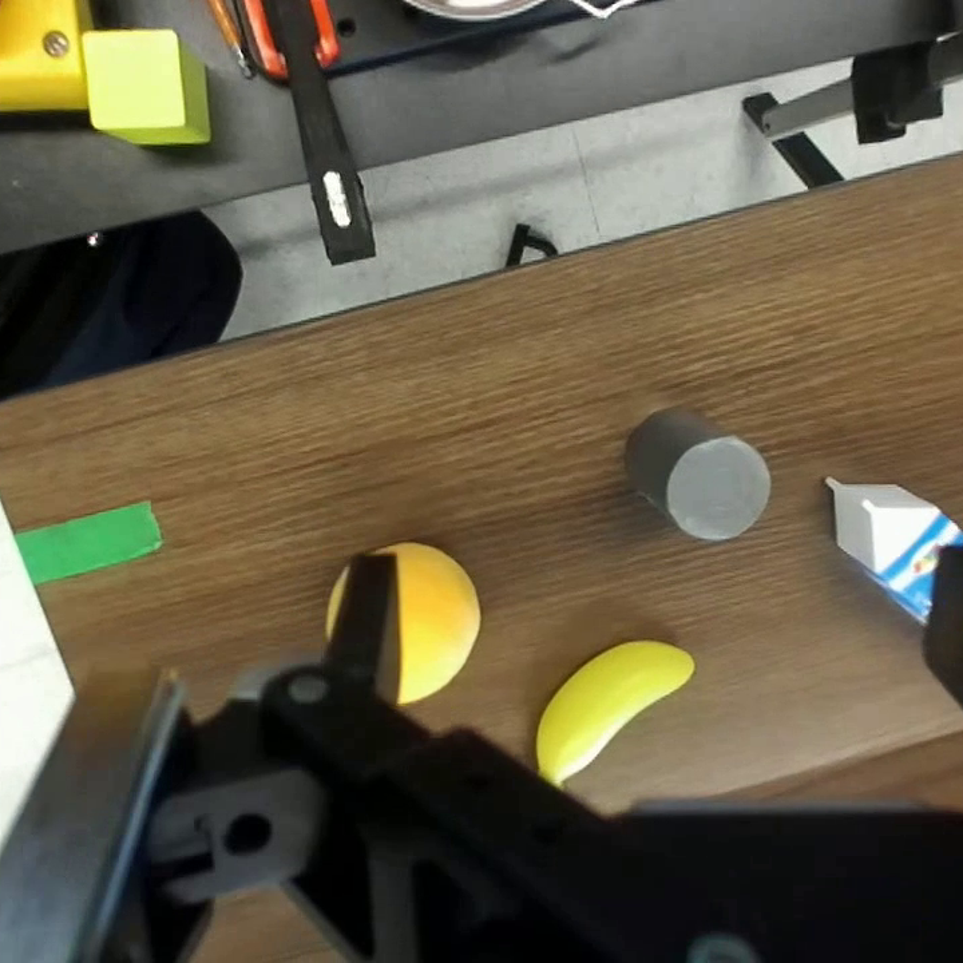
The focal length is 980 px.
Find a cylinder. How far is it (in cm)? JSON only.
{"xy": [702, 475], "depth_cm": 39.7}
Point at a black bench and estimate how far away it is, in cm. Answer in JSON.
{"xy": [508, 95], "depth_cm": 39.7}
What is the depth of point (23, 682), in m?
1.211
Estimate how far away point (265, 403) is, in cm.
43.1
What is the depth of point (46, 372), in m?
0.821
